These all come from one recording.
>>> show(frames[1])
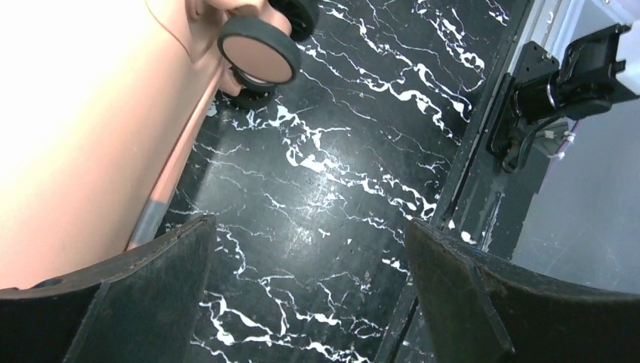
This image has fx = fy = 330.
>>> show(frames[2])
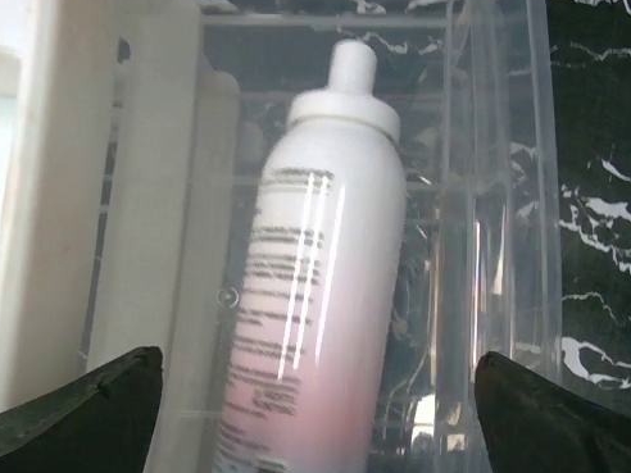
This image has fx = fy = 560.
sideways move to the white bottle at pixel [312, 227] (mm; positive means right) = -1
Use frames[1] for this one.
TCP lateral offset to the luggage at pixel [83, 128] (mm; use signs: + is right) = -97
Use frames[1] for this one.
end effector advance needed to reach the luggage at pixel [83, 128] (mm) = 25
